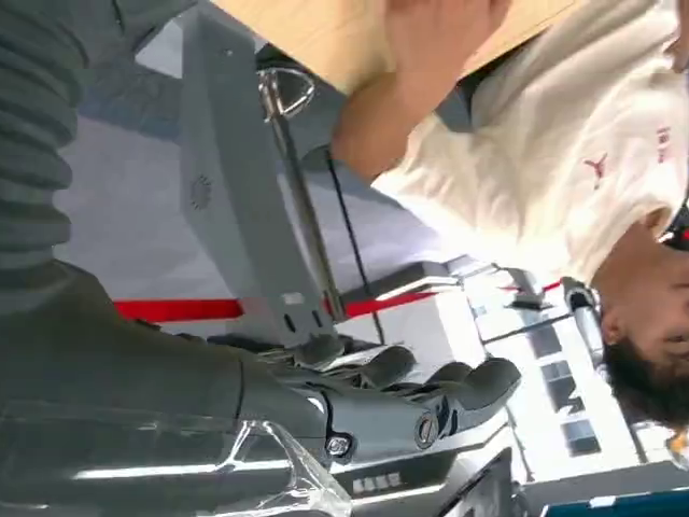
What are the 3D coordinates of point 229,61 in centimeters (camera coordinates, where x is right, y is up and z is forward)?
(-31.2, 53.9, 130.1)

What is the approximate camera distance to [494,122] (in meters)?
0.677

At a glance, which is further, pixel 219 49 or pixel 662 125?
pixel 219 49

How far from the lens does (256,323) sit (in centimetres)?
108.8

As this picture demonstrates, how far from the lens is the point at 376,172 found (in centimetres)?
61.9

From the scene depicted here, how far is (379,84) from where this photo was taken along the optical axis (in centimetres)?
55.0

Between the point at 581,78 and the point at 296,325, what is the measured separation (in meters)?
0.758

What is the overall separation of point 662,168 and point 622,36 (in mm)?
245

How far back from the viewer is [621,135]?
2.245 ft

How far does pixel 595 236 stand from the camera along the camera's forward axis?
2.256 ft

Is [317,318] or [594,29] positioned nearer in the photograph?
[594,29]

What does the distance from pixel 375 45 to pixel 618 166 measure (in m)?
0.433

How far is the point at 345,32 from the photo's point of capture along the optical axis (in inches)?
19.10

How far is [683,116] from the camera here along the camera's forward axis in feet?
2.455

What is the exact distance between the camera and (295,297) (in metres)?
1.133

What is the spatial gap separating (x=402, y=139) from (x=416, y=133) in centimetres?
3.7

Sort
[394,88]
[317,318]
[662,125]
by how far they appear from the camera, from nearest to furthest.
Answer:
[394,88]
[662,125]
[317,318]

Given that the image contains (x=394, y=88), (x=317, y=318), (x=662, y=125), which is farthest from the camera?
(x=317, y=318)

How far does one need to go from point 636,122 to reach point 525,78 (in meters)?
0.210

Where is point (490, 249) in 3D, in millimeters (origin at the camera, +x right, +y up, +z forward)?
(218, 14, 682)

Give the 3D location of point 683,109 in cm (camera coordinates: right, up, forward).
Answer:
(57.4, 25.4, 74.3)

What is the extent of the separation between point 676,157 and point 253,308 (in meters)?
0.903
